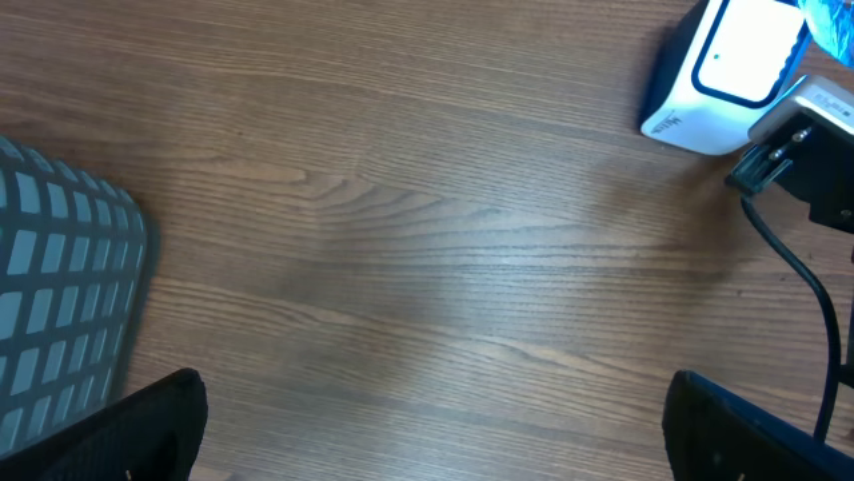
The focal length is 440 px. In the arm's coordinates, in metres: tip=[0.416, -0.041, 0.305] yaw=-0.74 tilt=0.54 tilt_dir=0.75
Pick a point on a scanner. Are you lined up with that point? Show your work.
Scanner: pixel (727, 67)
Where the gripper would land: (411, 305)
Error right in the image ~ 0.257 m
Error up in the image ~ 0.201 m
Image right, in the arm's axes = (cos(yaw), sin(yaw)) = (cos(-0.74), sin(-0.74)) = (0.738, -0.674)
Image up, in the arm's axes = (-sin(yaw), cos(yaw)) = (0.674, 0.738)
Move = error right * image right + error up * image up = 0.257 * (0.738, -0.674) + 0.201 * (0.674, 0.738) = (0.325, -0.025) m
Goal = tip + move = (0.416, -0.041) + (0.325, -0.025) = (0.741, -0.066) m
Length of the move = sqrt(0.325**2 + (-0.025)**2) = 0.326 m
Lined up (within 0.02 m)? 0.326 >= 0.02, so no
